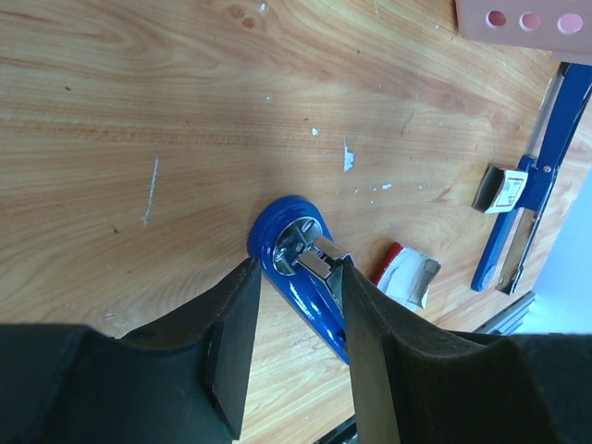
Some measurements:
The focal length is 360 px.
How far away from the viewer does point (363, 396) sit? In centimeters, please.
~9.1 cm
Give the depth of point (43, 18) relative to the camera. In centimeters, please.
~8.2 cm
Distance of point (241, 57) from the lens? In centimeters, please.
~11.8 cm
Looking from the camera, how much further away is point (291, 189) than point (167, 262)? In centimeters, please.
~2.7 cm
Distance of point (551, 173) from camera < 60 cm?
yes
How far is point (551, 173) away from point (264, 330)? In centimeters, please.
~30.7 cm
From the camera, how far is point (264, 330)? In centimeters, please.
~18.4 cm
